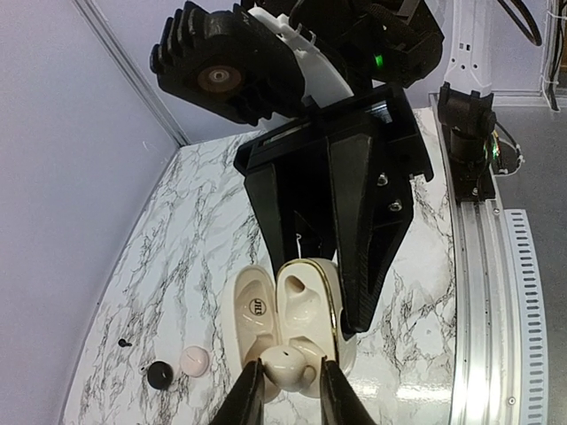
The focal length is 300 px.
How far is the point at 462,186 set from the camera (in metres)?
0.423

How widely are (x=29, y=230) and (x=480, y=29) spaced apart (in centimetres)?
85.4

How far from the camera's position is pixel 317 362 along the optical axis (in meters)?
0.096

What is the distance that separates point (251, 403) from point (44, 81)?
767 millimetres

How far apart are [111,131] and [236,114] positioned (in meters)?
0.726

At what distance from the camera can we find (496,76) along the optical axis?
0.494 m

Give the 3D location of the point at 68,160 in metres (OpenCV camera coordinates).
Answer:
(-0.509, -0.134, 0.554)

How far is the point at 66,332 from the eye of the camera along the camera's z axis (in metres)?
0.517

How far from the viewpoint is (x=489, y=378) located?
266 mm

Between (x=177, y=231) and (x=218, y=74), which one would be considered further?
(x=177, y=231)

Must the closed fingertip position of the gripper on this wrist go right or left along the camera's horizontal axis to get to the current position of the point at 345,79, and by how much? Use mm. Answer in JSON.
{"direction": "right", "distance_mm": 27}

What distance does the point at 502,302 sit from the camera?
1.018 ft

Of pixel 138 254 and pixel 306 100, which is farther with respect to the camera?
pixel 138 254

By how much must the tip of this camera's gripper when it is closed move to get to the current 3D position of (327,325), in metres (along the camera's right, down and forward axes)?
(0.012, -0.016, 0.005)

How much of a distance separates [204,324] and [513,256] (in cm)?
48.6

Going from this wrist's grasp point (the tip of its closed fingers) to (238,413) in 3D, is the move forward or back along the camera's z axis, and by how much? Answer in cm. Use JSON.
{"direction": "back", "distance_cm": 3.1}

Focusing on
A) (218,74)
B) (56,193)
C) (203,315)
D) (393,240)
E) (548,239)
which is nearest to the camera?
(218,74)

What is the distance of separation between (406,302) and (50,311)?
0.696m

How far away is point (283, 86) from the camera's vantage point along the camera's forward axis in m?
0.101

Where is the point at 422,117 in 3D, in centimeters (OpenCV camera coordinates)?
(27.6, -21.0, 55.5)

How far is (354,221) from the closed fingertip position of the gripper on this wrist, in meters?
0.060

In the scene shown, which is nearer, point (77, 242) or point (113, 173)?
point (77, 242)

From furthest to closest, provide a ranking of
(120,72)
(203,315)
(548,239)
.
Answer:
(120,72)
(203,315)
(548,239)

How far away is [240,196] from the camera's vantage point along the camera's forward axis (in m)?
0.609

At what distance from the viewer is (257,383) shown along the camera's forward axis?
7.8 centimetres

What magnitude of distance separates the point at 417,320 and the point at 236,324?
319 millimetres

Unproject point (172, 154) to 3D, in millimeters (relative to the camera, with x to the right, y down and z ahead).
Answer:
(-361, -198, 865)
